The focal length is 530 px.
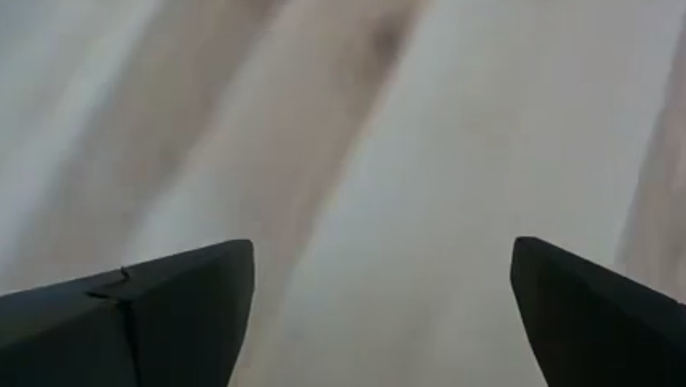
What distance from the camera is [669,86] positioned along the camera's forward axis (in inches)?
7.27

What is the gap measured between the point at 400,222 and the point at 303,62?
6.2cm

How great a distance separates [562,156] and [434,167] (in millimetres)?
43

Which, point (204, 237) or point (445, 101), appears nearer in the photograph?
point (204, 237)

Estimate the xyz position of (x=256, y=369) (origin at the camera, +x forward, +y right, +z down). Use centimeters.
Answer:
(14.5, -2.4, 4.8)

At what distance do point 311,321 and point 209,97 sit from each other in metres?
0.077

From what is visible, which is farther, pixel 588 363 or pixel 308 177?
pixel 308 177

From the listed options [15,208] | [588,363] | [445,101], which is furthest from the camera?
[445,101]

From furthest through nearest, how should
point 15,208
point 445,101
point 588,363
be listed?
1. point 445,101
2. point 15,208
3. point 588,363

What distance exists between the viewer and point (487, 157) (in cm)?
17.0

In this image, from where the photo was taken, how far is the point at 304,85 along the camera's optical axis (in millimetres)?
171

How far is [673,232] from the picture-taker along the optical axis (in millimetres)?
169

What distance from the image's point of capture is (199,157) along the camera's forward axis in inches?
6.32

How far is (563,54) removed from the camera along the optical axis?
0.184 m

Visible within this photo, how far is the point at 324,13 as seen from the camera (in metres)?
0.179

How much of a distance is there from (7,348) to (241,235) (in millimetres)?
111

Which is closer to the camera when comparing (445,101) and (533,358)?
(533,358)

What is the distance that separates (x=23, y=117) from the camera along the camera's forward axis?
15.9cm

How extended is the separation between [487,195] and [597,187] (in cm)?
3.7

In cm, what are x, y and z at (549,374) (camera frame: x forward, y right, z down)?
(9.4, 3.6, 3.2)

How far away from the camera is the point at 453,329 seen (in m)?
0.154

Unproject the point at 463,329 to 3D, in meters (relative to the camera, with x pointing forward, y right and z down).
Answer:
(0.154, 0.035, 0.039)

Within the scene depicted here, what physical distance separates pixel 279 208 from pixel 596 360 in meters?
0.100
